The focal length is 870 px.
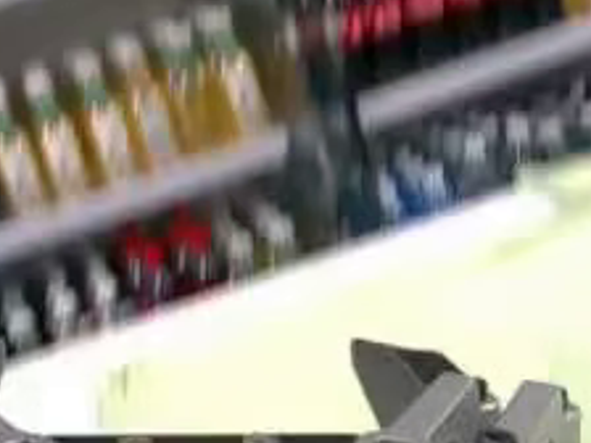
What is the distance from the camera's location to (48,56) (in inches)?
49.72

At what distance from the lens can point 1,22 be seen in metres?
1.227

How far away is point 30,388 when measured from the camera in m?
0.476

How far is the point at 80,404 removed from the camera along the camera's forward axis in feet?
1.491

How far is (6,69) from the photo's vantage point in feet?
4.087

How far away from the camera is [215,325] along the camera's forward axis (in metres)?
0.496
